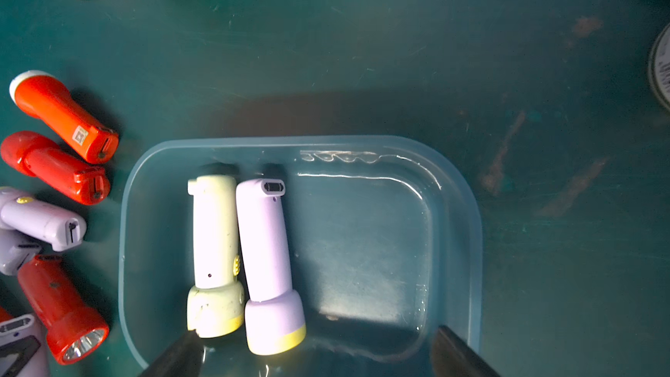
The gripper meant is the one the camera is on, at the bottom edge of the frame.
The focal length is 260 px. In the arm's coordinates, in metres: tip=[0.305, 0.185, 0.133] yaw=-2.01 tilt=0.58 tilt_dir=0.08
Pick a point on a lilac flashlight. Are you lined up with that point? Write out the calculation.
Lilac flashlight: pixel (273, 311)
Going straight down, the gripper lands at: (355, 274)
Gap right in the image ≈ -0.053 m
Gap up in the image ≈ -0.021 m
Image right, in the arm's axes = (cos(yaw), sin(yaw)) = (cos(-2.01), sin(-2.01)) = (-0.425, -0.905)
Image up, in the arm's axes = (-sin(yaw), cos(yaw)) = (0.905, -0.425)
Move = gap right × image right + gap up × image up = -0.053 × (-0.425, -0.905) + (-0.021) × (0.905, -0.425) = (0.004, 0.057) m
New position = tip + move = (0.305, 0.185) + (0.004, 0.057) = (0.309, 0.242) m
Distance to move = √(0.004² + 0.057²) = 0.057 m
Lined up (within 0.02 m)? 0.057 ≥ 0.02, so no
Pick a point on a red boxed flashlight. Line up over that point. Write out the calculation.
Red boxed flashlight: pixel (39, 94)
Going straight down, the gripper lands at: (355, 274)
Gap right in the image ≈ -0.319 m
Gap up in the image ≈ 0.156 m
Image right, in the arm's axes = (cos(yaw), sin(yaw)) = (cos(-2.01), sin(-2.01)) = (-0.425, -0.905)
Image up, in the arm's axes = (-sin(yaw), cos(yaw)) = (0.905, -0.425)
Move = gap right × image right + gap up × image up = -0.319 × (-0.425, -0.905) + 0.156 × (0.905, -0.425) = (0.277, 0.222) m
New position = tip + move = (0.305, 0.185) + (0.277, 0.222) = (0.582, 0.407) m
Distance to move = √(0.277² + 0.222²) = 0.355 m
Already lined up (within 0.02 m)? 0.355 ≥ 0.02, so no
